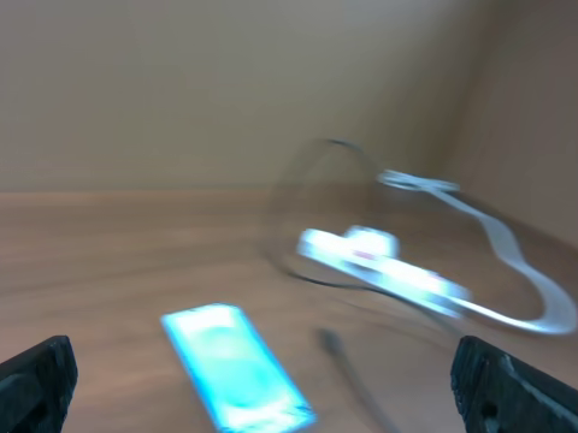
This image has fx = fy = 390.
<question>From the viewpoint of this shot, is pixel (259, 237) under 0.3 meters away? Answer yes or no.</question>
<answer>No</answer>
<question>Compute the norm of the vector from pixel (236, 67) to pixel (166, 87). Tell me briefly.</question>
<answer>approx 0.121 meters</answer>
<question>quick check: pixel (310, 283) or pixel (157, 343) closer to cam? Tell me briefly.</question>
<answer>pixel (157, 343)</answer>
